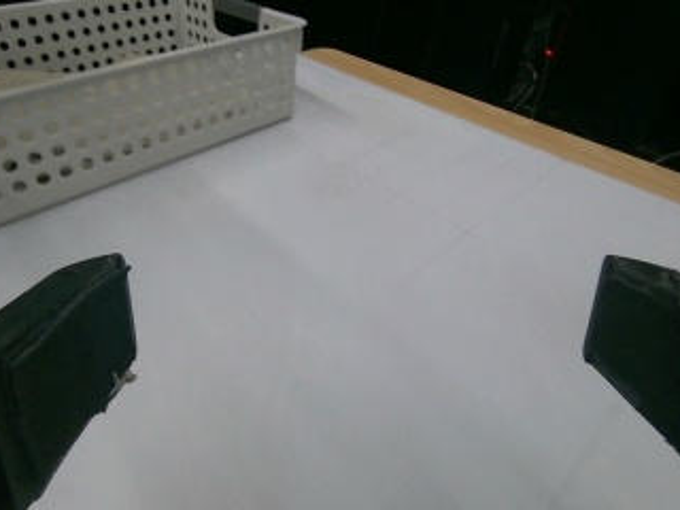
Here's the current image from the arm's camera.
Along the camera's viewing axis, the point at column 213, row 368 is 22 centimetres out.
By my estimate, the basket at pixel column 113, row 117 is 31 centimetres from the camera.
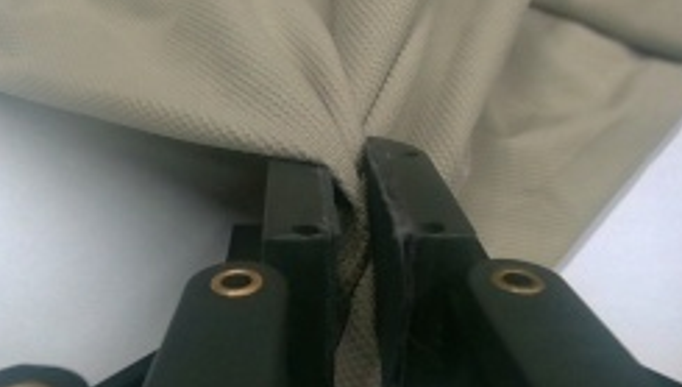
Along the camera's viewing axis, the tan garment at pixel column 279, row 51 is 12 centimetres out.
By my estimate, the point at column 48, row 271 is 12 centimetres from the camera.
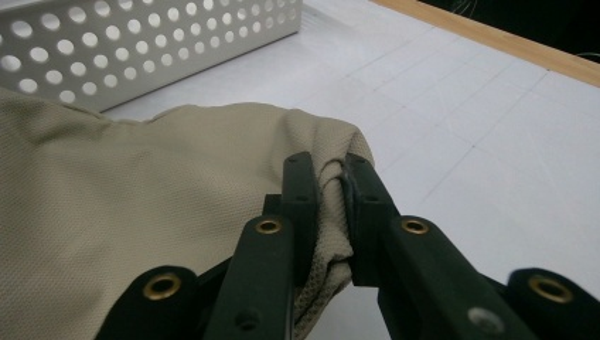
Along the camera's viewing axis, the point at column 522, row 54 is 34 centimetres out.
By my estimate, the point at column 551, row 143 is 22 centimetres from the camera.
